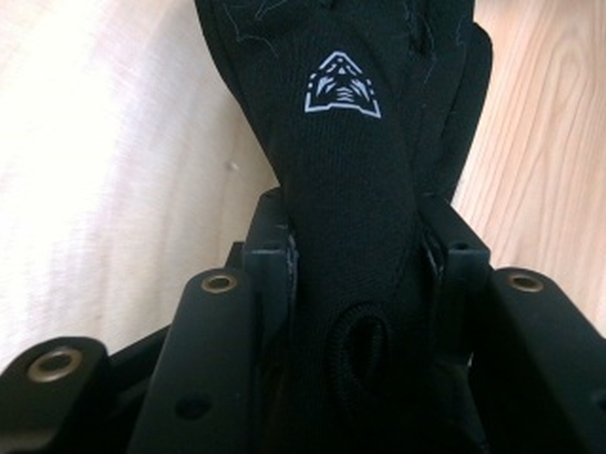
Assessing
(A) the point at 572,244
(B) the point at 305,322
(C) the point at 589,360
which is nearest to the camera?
(C) the point at 589,360

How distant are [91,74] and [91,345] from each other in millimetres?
110

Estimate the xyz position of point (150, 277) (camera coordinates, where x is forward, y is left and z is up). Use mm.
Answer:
(130, 48, -16)

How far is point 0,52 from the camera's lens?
0.137 meters

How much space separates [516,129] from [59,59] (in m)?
0.176

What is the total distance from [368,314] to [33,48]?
141mm

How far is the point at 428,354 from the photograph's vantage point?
85mm

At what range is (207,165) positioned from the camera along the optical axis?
141mm

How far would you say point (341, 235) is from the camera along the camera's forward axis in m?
0.087

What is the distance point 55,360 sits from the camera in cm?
6.3

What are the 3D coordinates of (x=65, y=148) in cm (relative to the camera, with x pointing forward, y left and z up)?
(13.4, 7.6, 2.5)

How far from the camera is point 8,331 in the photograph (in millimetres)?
120

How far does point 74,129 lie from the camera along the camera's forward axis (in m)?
0.135

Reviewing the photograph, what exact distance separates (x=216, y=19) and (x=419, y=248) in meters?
0.079

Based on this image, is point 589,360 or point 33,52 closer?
point 589,360

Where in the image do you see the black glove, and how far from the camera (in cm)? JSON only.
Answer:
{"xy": [345, 142], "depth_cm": 9.1}

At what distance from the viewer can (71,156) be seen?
133 mm

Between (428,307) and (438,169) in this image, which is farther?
(438,169)
